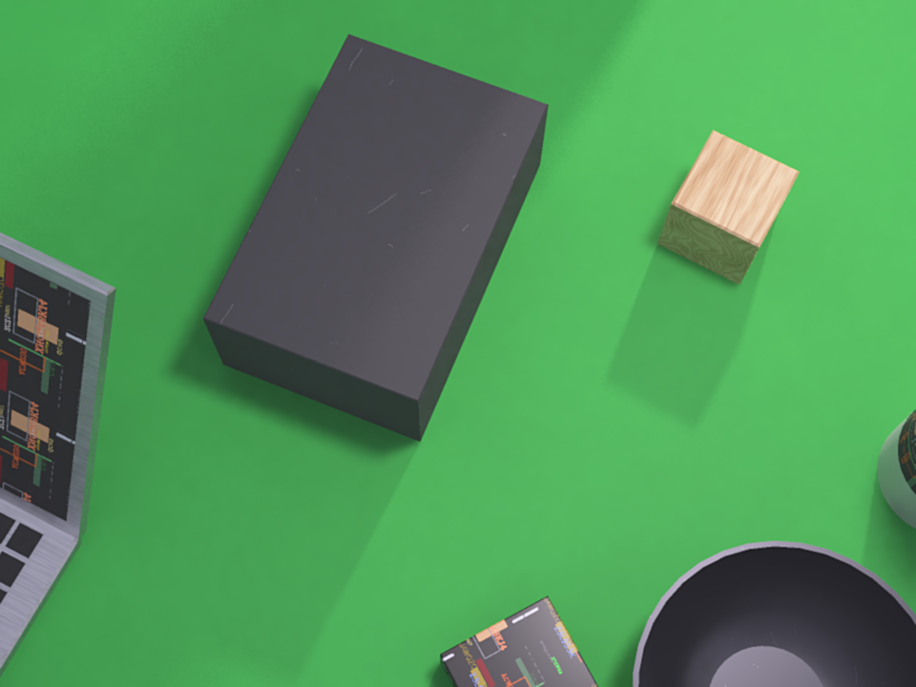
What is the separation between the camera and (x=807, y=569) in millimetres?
762

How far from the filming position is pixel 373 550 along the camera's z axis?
804 mm

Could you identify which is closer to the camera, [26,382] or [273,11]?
[26,382]

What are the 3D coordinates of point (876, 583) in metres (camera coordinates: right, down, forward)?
(0.231, 0.132, 0.744)

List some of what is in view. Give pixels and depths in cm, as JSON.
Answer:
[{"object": "box", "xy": [379, 236], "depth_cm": 79.2}]

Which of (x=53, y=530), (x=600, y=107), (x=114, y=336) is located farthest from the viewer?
(x=600, y=107)

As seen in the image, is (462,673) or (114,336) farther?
(114,336)

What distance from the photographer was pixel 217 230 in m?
0.879

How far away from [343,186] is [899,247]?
0.365m

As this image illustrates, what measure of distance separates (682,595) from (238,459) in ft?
0.912

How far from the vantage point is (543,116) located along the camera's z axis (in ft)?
2.704

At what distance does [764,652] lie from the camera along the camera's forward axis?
781 millimetres

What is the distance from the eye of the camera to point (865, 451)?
830mm

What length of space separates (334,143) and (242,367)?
149 mm

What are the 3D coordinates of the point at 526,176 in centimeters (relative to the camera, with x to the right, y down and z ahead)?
(4.3, -10.5, 85.1)

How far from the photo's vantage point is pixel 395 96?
82.6 cm

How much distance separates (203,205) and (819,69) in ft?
1.407

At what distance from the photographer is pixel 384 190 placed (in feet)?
2.636
